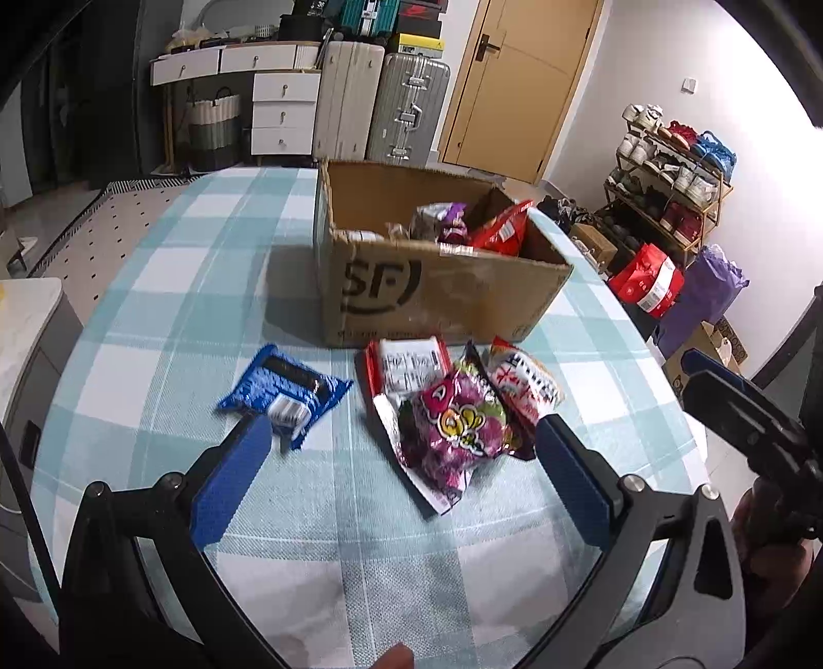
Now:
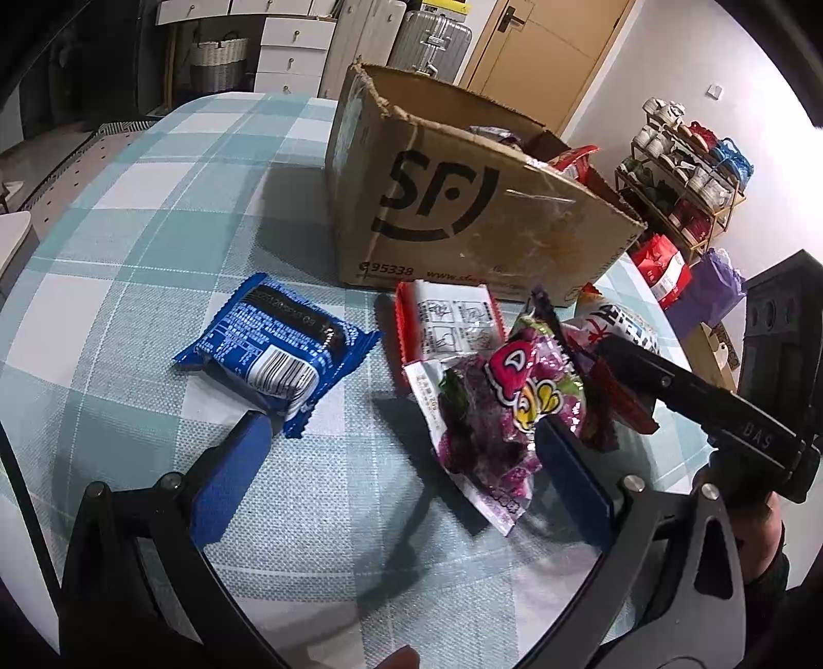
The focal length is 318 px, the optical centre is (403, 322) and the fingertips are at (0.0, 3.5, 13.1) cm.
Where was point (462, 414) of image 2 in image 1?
[413, 429]
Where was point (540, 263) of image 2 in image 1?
[479, 315]
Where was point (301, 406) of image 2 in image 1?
[300, 430]
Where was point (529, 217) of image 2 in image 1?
[456, 286]
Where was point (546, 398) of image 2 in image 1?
[470, 418]
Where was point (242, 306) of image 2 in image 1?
[259, 370]
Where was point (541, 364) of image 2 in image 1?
[460, 395]
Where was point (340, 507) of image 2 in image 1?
[329, 496]
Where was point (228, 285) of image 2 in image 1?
[249, 353]
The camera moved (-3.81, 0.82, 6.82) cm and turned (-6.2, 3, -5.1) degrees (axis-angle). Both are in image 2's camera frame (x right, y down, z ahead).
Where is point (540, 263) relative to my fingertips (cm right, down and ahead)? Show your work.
Same point in image 1: (479, 315)
Lens distortion: too large to triangulate
Depth by eye ≈ 18.7 cm
Right of the camera ≈ 8.8 cm
Down from the camera ≈ -3.8 cm
From the fingertips = (right, down, depth) - fingertips = (8.8, -3.8, 18.7) - (0.0, 3.5, 13.1) = (8.8, -7.3, 5.6) cm
Would the fingertips close on that exact spot? no
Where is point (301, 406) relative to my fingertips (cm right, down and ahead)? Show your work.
Same point in image 1: (300, 430)
Lens distortion: too large to triangulate
Depth by eye ≈ 11.3 cm
Right of the camera ≈ -3.9 cm
Down from the camera ≈ 3.2 cm
From the fingertips = (right, down, depth) - fingertips = (-3.9, 3.2, 11.3) - (0.0, 3.5, 13.1) = (-3.9, -0.3, -1.8) cm
Would the fingertips close on that exact spot? maybe
